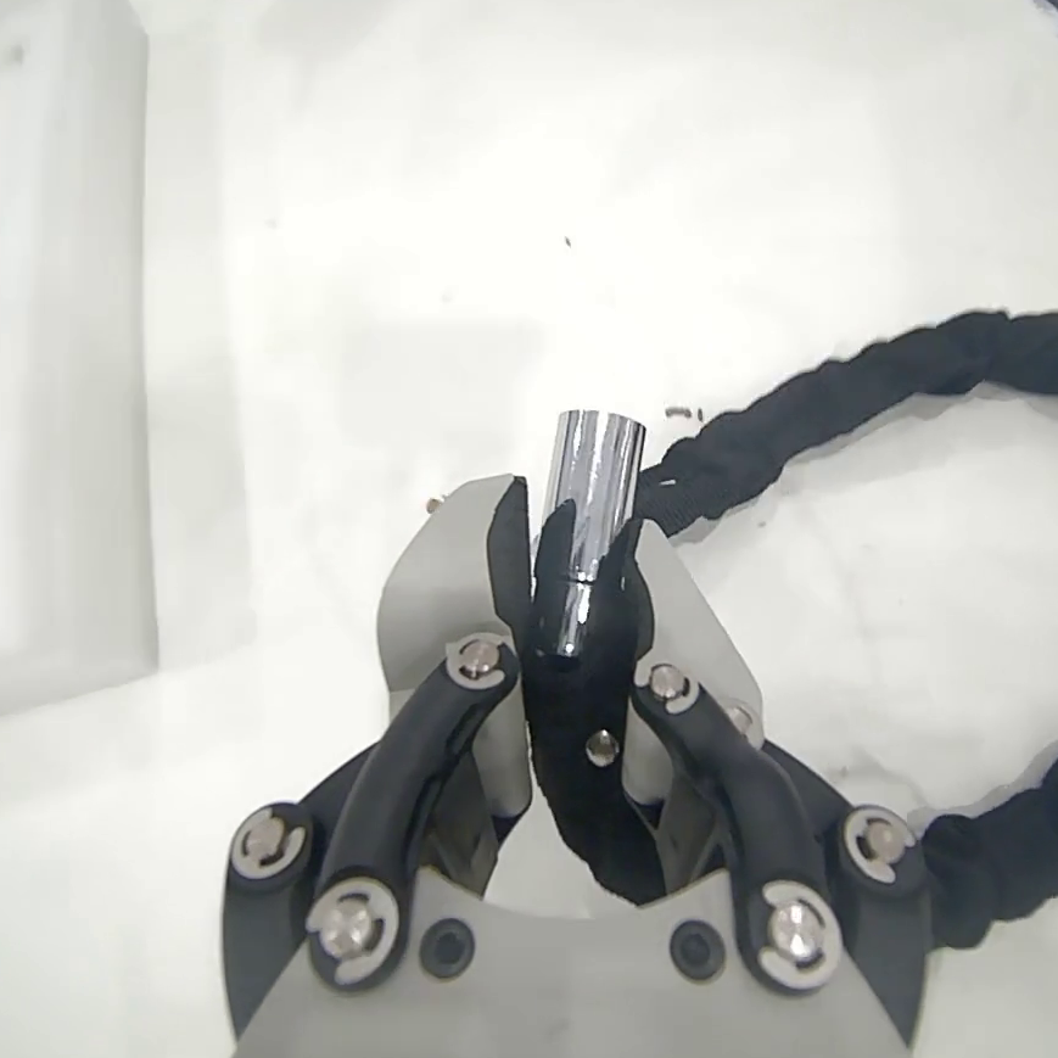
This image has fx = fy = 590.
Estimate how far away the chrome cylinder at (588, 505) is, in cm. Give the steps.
True size ≈ 5.3 cm
Edge pixels: (564, 658), (604, 413)
Size in the image = √((604 − 564)² + (658 − 413)²) = 248 px
Distance = focal length × true size ÷ size in the image = 590 × 5.3 ÷ 248 = 12.6 cm
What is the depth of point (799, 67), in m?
0.223
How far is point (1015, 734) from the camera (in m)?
0.150
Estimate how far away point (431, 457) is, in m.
0.181
